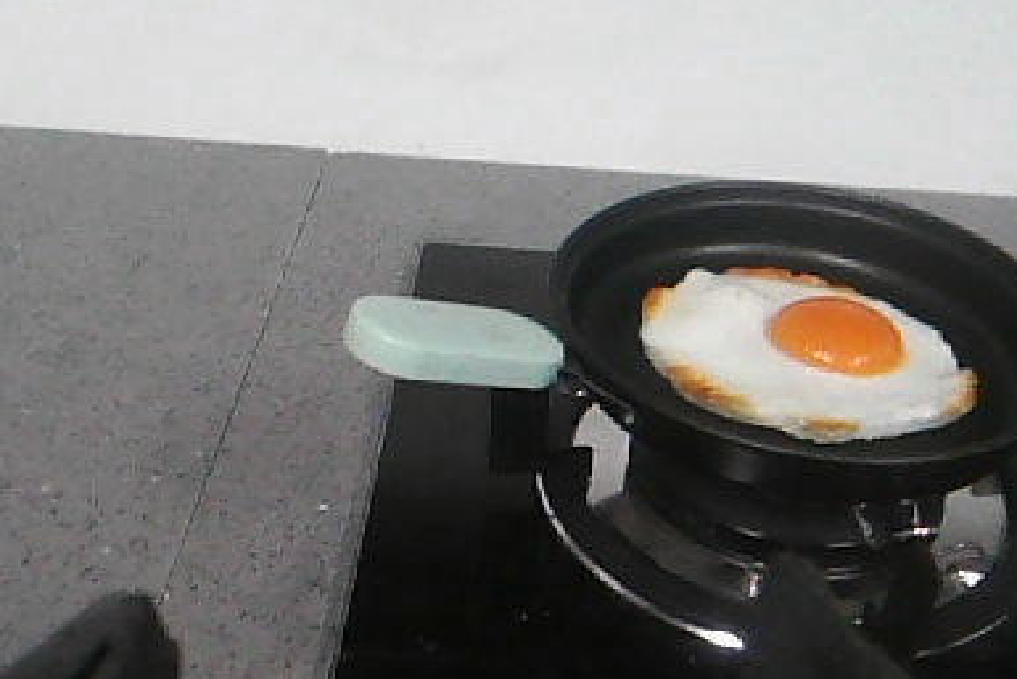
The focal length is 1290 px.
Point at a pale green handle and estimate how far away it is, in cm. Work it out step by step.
Pixel: (423, 339)
Edges: (347, 330), (560, 357)
Apparent span = sqrt((560 - 347)^2 + (357 - 330)^2) = 215 px
Actual span: about 6.0 cm
Distance from the camera = focal length * actual span / apparent span = 1290 * 6.0 / 215 = 36.0 cm
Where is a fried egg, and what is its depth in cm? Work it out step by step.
Pixel: (793, 352)
Edges: (643, 310), (974, 403)
Apparent span = sqrt((974 - 643)^2 + (403 - 310)^2) = 344 px
Actual span: about 10.7 cm
Distance from the camera = focal length * actual span / apparent span = 1290 * 10.7 / 344 = 40.1 cm
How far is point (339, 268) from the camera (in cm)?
59.6
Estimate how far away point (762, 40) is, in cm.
64.9
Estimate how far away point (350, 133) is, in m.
0.692
